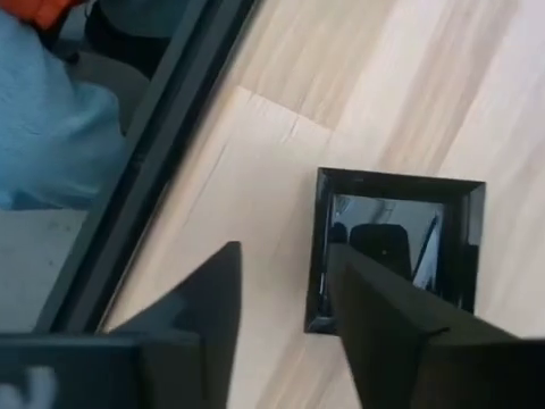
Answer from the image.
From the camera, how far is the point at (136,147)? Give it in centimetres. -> 16.0 centimetres
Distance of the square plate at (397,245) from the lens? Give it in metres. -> 0.145 metres
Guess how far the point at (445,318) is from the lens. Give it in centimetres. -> 6.5 centimetres
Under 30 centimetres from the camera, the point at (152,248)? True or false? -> true
